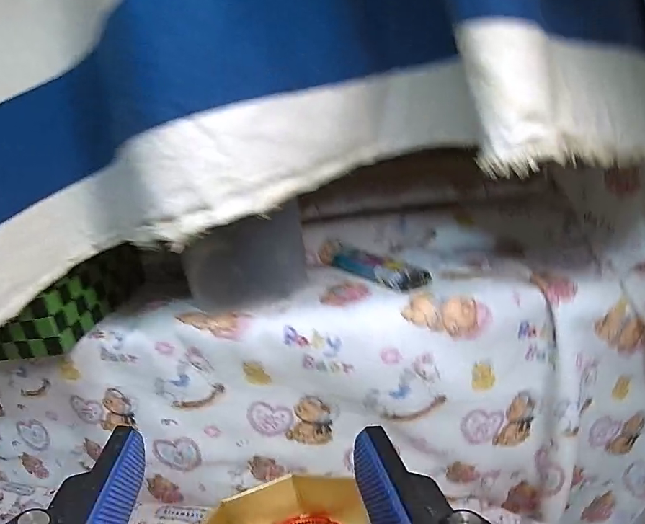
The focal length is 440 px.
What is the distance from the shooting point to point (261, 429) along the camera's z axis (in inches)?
10.15

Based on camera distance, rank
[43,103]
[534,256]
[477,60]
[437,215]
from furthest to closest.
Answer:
[437,215] > [534,256] > [43,103] > [477,60]

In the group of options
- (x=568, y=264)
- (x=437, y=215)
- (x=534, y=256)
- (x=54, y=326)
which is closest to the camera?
(x=54, y=326)

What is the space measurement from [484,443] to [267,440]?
137 mm

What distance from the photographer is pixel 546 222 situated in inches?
12.18

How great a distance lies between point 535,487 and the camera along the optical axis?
0.249 m

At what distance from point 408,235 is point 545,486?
19.9 centimetres

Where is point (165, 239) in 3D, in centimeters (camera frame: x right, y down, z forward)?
(-6.6, -1.0, 17.8)

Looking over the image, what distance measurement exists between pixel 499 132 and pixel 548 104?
0.083 feet

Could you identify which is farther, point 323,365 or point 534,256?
point 534,256

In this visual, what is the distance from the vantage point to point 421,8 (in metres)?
0.210

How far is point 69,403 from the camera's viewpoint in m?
0.261

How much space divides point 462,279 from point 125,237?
0.612 feet

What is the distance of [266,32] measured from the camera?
0.175 m

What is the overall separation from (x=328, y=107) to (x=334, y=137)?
15 millimetres

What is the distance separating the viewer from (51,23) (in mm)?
187

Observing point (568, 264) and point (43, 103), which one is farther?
point (568, 264)

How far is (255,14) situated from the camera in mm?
171

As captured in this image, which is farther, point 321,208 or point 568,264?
point 321,208

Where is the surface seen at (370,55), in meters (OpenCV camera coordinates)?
(0.028, -0.109, 0.215)

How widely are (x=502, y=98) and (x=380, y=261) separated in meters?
0.148

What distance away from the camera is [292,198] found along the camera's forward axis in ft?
0.865

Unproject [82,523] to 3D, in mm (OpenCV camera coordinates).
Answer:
(-43, 48, 62)
